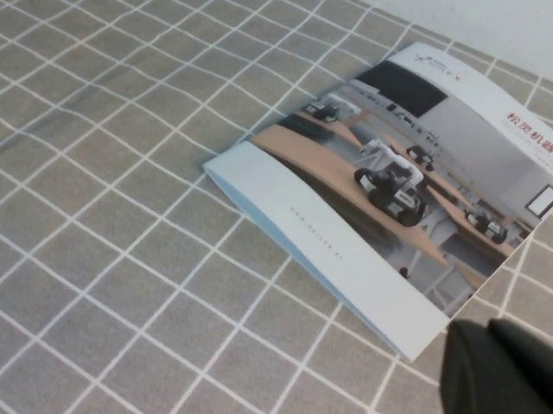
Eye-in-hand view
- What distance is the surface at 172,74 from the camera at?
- 0.465 metres
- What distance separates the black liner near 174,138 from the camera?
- I don't see the black liner anywhere in the frame.
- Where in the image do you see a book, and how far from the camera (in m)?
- 390,181, 0.421 metres
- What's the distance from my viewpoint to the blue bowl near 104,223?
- There isn't a blue bowl in this view.
